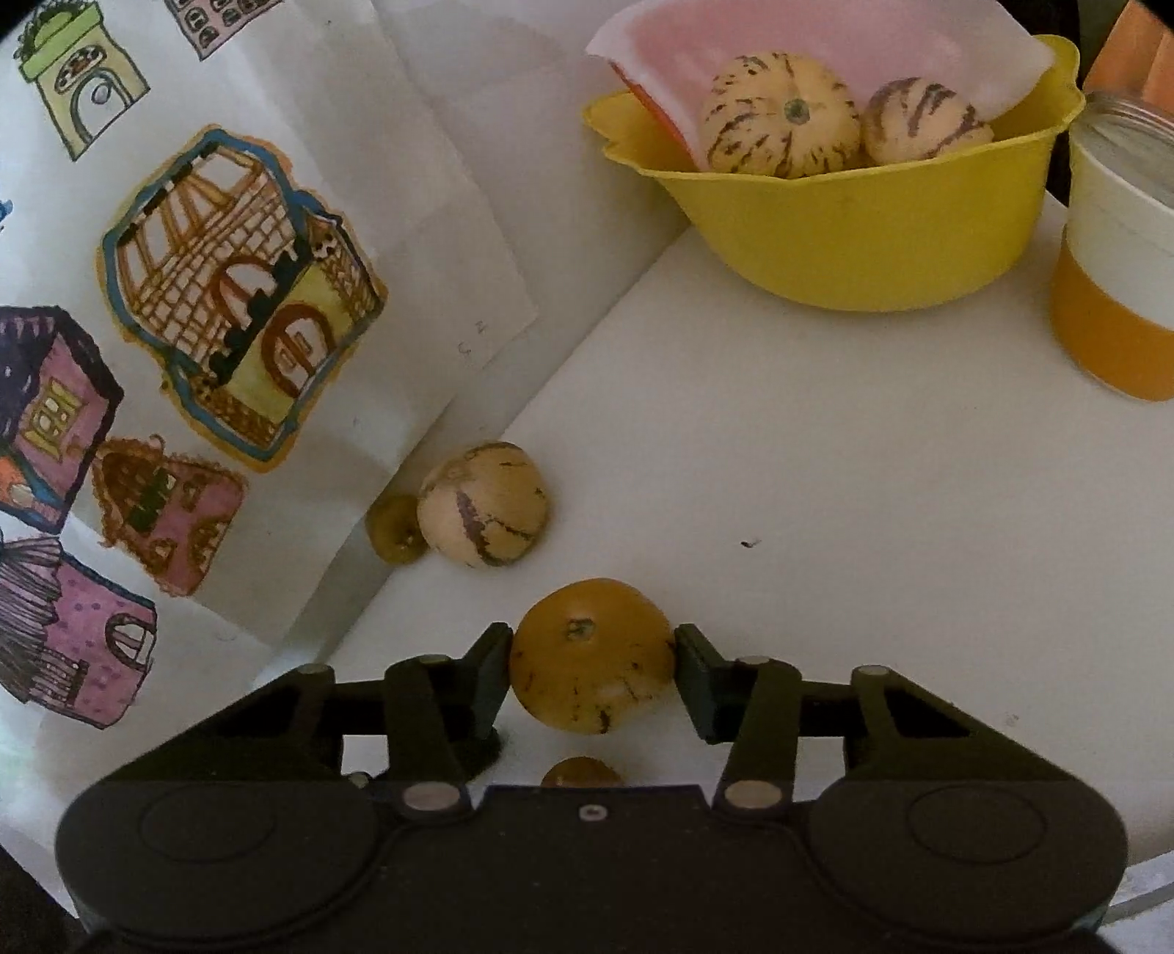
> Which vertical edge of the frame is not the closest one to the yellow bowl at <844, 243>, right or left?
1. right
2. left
2
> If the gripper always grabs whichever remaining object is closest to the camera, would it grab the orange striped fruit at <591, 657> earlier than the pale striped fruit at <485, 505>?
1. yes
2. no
1
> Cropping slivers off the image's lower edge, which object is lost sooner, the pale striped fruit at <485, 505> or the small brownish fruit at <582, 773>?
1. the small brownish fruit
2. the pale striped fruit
1
